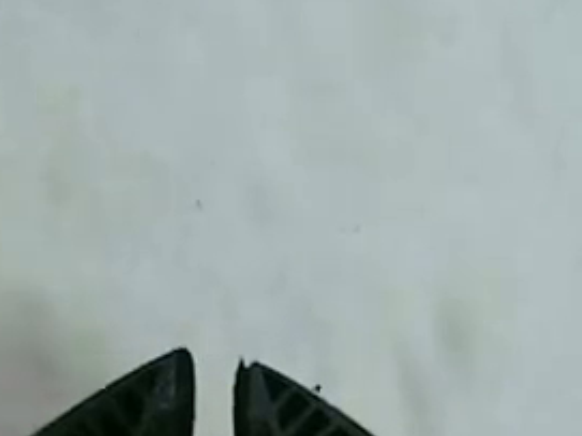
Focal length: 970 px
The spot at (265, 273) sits one hundred eighty-two millimetres from the camera.
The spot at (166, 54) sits one hundred ninety millimetres from the camera.
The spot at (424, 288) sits one hundred eighty-eight millimetres from the camera.
